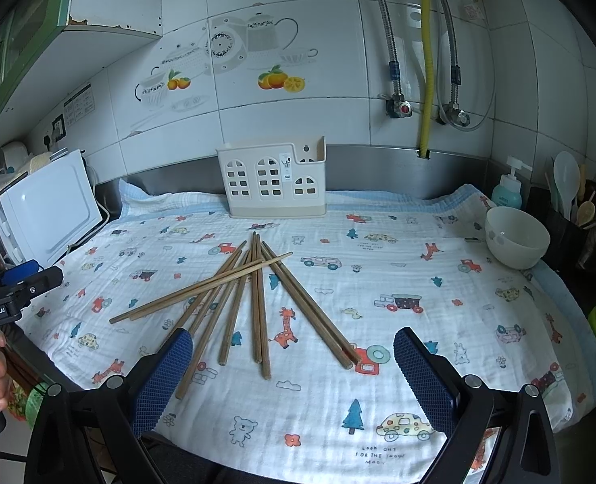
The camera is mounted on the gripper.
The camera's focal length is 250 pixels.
| pixel <119, 350> camera range | 22 cm |
| depth of pixel <78, 300> | 29 cm |
| farther from viewpoint pixel <407, 139> vs pixel <418, 381> | Pixel <407, 139> |
